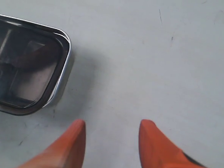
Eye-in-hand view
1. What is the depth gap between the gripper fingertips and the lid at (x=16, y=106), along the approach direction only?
18.2 cm
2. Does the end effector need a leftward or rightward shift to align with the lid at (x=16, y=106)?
left
